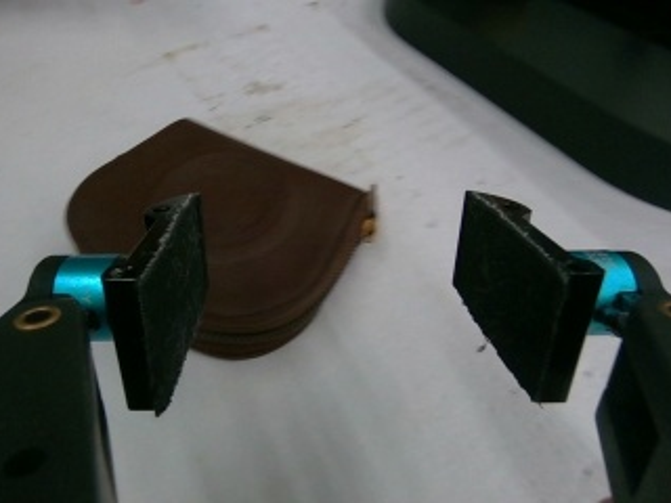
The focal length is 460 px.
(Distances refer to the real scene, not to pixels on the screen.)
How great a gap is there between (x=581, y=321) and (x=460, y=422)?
8.2cm

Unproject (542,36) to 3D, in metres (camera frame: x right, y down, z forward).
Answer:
(0.135, -0.141, 0.310)

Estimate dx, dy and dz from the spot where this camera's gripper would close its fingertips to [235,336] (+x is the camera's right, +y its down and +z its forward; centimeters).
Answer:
(-3.2, 2.2, 3.5)

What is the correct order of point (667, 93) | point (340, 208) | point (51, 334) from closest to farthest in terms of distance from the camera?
point (51, 334), point (340, 208), point (667, 93)

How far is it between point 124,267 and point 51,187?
17.2 centimetres

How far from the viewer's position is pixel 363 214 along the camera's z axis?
175 mm

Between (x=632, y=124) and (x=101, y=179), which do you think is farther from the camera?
(x=632, y=124)

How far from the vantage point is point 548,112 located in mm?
232

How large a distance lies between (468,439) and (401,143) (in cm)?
14.6

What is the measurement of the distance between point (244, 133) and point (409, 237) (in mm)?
106

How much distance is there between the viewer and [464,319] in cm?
17.4

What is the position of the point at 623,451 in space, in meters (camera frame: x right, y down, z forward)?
(0.043, 0.030, 0.073)

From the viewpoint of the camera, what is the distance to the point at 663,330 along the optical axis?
0.07m

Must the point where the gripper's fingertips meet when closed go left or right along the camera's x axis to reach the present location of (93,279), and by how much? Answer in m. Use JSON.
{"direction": "left", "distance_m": 0.042}

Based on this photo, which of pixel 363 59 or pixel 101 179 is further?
pixel 363 59

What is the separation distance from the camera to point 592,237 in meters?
0.20

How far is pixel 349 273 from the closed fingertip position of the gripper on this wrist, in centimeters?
7.3

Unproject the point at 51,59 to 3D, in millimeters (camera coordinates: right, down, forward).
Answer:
(-187, -126, 282)

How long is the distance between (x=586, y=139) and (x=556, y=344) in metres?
0.17

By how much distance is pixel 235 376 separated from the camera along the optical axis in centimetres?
15.7

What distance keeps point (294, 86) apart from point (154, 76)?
88 millimetres

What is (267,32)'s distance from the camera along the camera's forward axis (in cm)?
30.8

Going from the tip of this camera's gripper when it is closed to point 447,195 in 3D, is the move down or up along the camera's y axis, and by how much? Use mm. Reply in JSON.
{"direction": "up", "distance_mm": 32}

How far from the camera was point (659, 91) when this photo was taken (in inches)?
10.71

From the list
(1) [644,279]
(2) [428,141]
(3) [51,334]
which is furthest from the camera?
(2) [428,141]

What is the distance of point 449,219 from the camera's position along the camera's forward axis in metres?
0.21

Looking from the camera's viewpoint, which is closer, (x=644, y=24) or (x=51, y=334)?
(x=51, y=334)
